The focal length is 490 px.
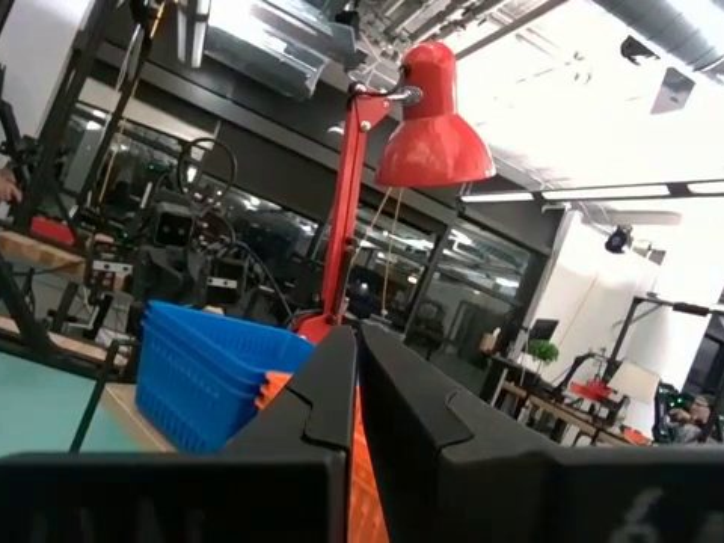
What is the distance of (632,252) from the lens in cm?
458.6

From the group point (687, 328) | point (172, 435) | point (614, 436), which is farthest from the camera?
point (687, 328)

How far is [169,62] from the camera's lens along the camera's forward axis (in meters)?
3.968

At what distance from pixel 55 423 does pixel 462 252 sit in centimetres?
438.2

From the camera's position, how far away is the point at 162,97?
13.005 feet

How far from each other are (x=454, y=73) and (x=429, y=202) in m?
4.223

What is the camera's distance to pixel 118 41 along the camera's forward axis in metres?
3.621

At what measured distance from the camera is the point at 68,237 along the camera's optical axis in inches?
73.07

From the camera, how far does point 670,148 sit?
3561mm

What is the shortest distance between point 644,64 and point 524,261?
6.826ft

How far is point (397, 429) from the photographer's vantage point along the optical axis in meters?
0.079

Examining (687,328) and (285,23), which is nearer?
(285,23)

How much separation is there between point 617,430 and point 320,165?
10.077 feet

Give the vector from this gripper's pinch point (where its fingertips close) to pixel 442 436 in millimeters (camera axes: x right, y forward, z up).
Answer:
(9, -45, -3)

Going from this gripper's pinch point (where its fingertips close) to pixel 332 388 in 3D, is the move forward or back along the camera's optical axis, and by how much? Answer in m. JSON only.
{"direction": "back", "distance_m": 0.034}

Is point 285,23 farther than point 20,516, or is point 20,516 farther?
point 285,23

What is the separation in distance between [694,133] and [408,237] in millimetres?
2220

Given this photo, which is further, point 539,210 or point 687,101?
point 539,210

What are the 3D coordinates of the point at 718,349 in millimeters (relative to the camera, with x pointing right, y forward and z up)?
(2939, 4308, -644)

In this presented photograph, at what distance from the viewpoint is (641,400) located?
3.812 m

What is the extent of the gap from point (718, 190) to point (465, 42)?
6.409ft

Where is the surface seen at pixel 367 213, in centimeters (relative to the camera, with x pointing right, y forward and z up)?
(3.7, 449.7, 52.5)

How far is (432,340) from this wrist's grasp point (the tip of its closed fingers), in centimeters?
465.9

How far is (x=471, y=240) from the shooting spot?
185.86 inches

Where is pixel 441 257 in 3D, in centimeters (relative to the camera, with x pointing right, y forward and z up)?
(72.4, 467.5, 13.3)

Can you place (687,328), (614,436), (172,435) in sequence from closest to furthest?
(172,435) < (614,436) < (687,328)

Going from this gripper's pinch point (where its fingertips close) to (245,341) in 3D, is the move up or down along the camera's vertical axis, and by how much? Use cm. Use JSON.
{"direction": "down", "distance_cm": 3.9}
